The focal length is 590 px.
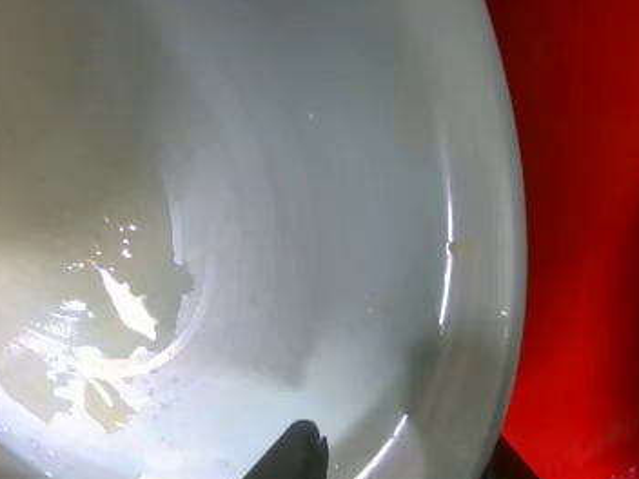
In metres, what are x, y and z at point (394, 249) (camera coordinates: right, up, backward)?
(0.012, -0.002, -0.093)

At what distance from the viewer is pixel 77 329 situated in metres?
0.131

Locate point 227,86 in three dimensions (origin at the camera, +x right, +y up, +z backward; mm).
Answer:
(-15, 25, -98)

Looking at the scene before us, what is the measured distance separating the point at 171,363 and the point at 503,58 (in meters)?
0.086

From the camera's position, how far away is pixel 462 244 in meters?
0.087

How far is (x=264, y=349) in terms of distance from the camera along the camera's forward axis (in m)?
0.113

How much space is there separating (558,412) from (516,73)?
57 mm

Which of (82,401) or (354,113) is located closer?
(354,113)

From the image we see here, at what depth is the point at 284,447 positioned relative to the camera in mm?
83

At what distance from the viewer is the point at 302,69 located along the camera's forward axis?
91 mm

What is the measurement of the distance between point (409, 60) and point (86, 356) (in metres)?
0.094

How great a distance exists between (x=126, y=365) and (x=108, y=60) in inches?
2.44

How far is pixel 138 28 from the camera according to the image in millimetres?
100

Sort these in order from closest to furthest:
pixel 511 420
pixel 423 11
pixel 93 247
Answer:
pixel 423 11
pixel 511 420
pixel 93 247

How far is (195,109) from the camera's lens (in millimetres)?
102

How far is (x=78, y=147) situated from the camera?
11.5cm

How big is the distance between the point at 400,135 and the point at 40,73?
69 mm

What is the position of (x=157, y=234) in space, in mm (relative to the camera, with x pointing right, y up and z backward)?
(-30, 1, -114)

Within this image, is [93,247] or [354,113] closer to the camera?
[354,113]

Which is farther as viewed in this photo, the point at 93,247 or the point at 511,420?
the point at 93,247

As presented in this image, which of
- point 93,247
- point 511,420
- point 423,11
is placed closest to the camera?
point 423,11

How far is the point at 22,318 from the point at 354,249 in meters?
0.082

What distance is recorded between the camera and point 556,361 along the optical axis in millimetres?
94
